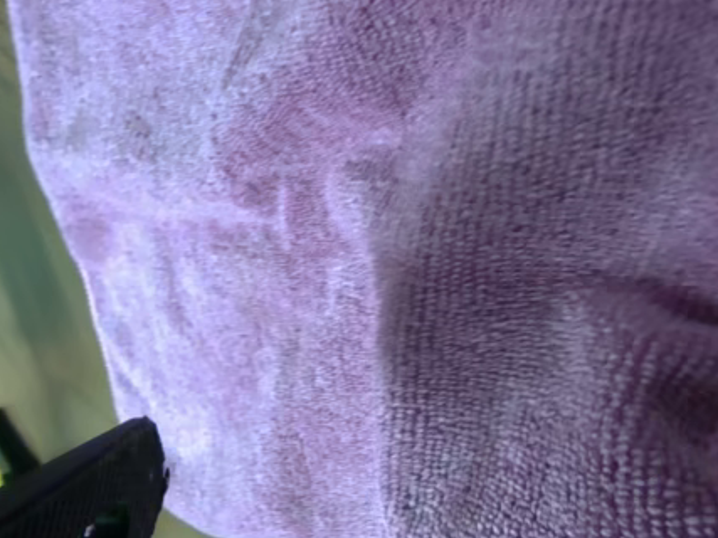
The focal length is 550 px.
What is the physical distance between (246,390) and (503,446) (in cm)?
12.5

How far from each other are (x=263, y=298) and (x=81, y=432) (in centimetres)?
30.4

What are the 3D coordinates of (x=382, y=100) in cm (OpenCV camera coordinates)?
(0.5, -3.3, 10.6)

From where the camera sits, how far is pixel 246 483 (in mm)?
195

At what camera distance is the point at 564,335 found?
7.8cm

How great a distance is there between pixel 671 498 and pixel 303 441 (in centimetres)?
11.3

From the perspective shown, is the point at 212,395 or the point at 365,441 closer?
the point at 365,441

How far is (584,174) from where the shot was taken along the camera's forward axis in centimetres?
7.5

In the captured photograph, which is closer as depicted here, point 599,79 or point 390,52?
point 599,79

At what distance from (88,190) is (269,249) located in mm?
98

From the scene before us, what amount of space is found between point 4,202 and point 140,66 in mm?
257

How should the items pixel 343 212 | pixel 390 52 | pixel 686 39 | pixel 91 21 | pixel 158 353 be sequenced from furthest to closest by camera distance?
pixel 158 353 → pixel 91 21 → pixel 343 212 → pixel 390 52 → pixel 686 39

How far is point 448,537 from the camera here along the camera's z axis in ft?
0.28

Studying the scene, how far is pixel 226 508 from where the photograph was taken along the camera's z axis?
0.696 ft

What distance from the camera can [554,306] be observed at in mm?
80

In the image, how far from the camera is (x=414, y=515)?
0.296ft

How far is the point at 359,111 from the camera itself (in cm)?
11.1

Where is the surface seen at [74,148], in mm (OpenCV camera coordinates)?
(-103, -44, 208)

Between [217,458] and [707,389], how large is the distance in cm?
19.0

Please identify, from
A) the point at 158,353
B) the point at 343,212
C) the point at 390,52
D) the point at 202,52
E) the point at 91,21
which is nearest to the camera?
the point at 390,52

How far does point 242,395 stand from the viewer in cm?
19.4

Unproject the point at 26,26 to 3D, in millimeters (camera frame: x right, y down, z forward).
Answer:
(-122, -90, 213)

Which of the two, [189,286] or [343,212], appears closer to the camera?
[343,212]
